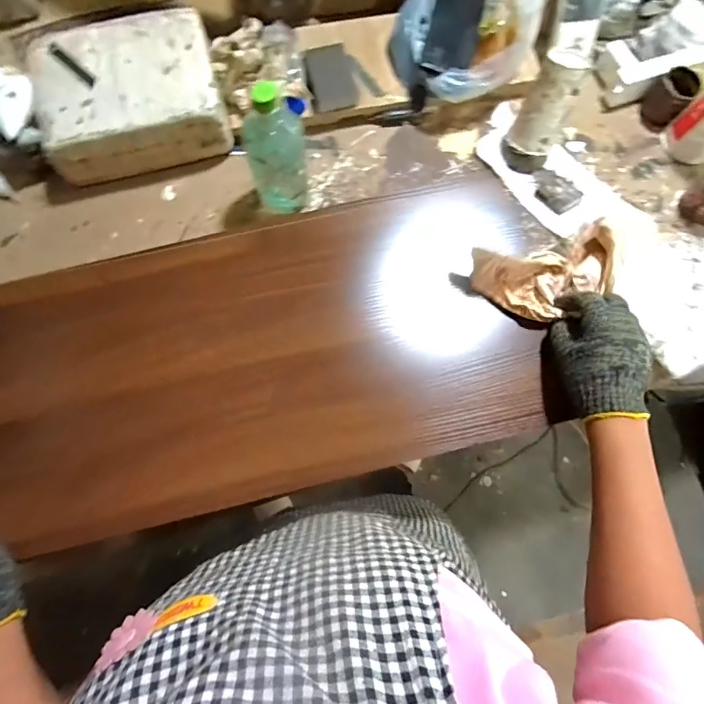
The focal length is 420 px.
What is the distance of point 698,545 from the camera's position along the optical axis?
153.5 cm

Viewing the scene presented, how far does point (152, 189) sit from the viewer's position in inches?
26.32

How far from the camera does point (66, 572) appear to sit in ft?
1.90

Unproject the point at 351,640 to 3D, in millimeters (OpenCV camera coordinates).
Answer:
(-1, 156, 228)

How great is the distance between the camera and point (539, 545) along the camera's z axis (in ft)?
4.42

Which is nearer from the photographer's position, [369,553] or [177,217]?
[369,553]

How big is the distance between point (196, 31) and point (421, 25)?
0.34m

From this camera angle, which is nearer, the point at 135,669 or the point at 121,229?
the point at 135,669

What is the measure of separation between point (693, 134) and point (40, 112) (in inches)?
39.59

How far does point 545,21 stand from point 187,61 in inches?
24.53

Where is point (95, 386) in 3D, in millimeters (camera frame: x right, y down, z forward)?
(-313, 42, 503)

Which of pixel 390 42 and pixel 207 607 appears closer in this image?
pixel 207 607

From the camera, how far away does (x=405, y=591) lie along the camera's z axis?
26.0 centimetres

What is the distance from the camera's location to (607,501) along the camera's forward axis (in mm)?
406

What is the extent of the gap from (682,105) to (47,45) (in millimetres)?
997

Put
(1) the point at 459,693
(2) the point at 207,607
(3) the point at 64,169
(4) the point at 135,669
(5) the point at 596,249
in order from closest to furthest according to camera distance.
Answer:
(1) the point at 459,693 → (4) the point at 135,669 → (2) the point at 207,607 → (5) the point at 596,249 → (3) the point at 64,169

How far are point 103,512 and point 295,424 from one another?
235 mm

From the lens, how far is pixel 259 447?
0.52 meters

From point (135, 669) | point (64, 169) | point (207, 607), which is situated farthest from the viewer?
point (64, 169)

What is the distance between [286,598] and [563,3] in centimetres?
93.7

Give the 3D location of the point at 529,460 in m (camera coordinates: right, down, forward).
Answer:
(0.581, 0.356, 1.400)

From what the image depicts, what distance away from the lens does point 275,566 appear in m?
0.32

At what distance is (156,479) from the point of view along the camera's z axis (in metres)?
0.48
